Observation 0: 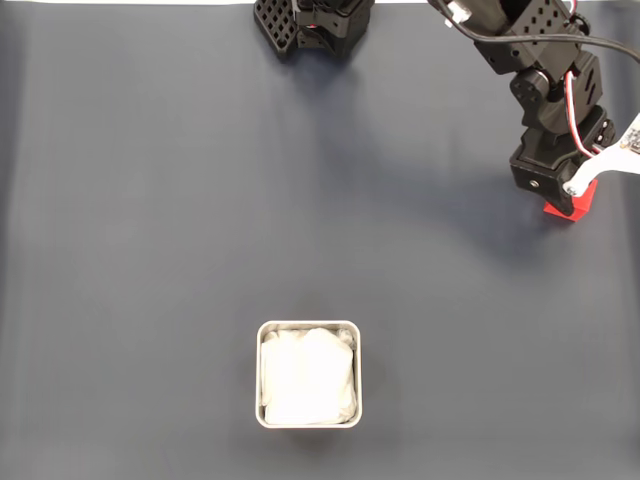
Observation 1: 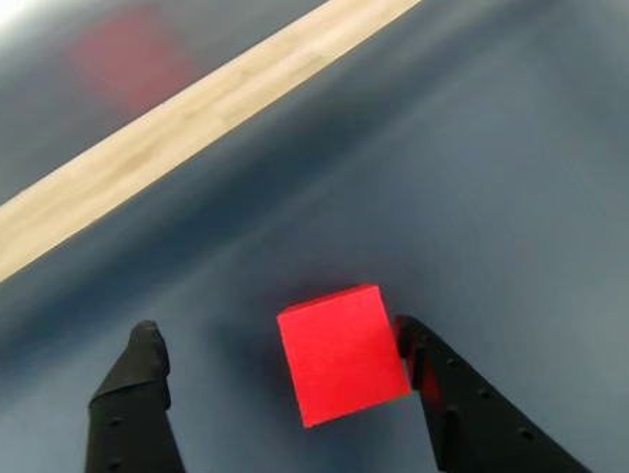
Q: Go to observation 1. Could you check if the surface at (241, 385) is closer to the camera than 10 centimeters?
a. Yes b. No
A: b
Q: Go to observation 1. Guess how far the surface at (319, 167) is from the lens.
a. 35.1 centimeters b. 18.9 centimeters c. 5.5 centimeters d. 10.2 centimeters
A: b
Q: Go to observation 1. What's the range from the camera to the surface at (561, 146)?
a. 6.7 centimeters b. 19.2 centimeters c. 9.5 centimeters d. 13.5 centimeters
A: b
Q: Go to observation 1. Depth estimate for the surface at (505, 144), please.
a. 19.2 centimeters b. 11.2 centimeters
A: a
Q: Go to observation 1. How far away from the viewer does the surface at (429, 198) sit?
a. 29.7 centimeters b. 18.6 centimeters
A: b
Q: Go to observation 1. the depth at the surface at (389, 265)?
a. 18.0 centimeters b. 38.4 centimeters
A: a
